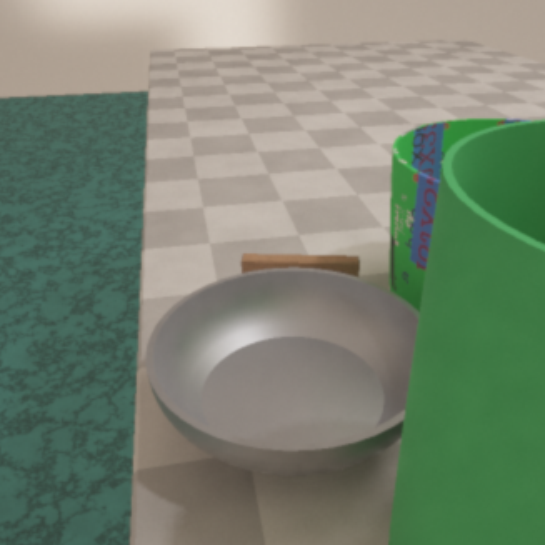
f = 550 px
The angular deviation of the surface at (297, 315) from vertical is 44°.
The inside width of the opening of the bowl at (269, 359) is 108 millimeters.
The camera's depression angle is 30°.
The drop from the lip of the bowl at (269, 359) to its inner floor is 27 millimeters.
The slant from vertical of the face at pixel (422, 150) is 3°.
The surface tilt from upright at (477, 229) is 0°.
